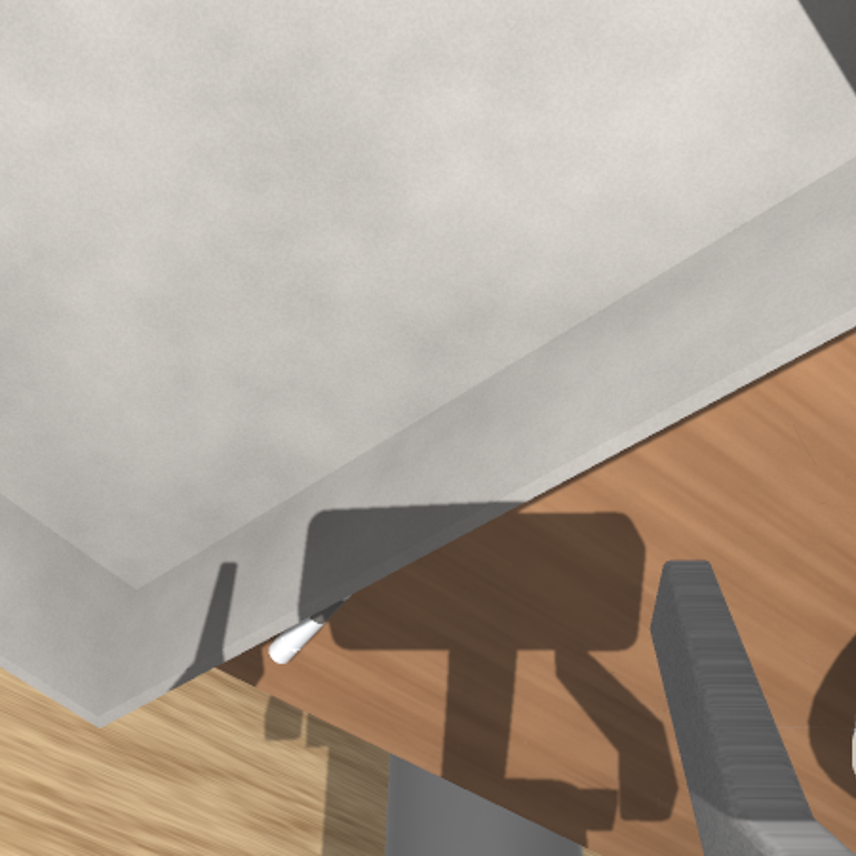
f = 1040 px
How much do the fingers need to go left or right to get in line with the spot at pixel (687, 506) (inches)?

right: 4

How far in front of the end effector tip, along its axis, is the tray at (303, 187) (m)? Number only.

0.14

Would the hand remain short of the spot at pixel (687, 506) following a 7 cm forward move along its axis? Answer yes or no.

Yes.

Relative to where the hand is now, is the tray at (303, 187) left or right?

left

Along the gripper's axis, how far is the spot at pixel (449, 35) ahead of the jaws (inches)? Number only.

5

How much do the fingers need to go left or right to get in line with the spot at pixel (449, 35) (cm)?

right: 2

